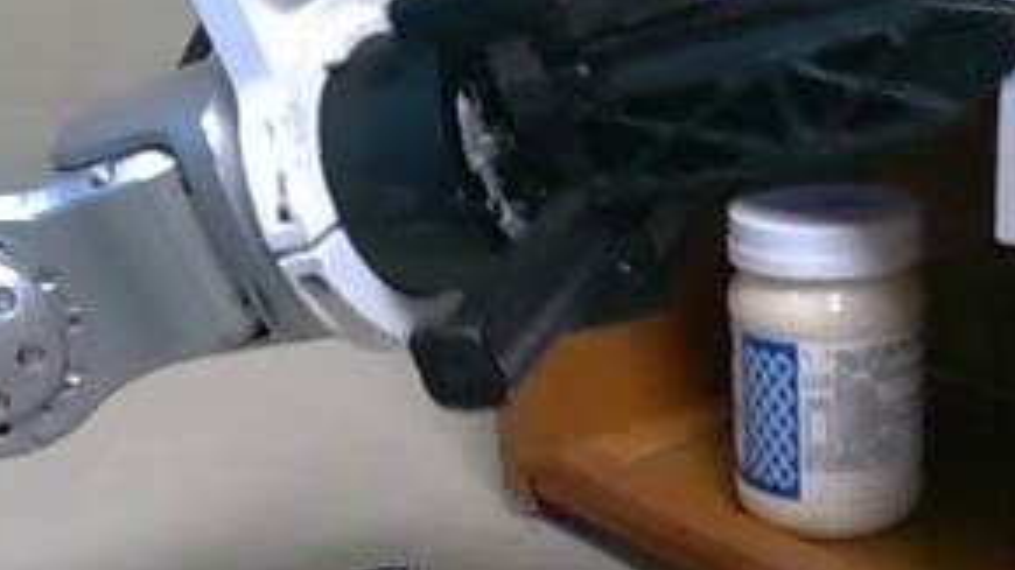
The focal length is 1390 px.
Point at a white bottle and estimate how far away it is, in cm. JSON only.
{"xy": [827, 365], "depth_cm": 35.8}
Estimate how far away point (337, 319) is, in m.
0.247
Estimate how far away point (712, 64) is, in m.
0.208
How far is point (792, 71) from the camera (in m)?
0.204
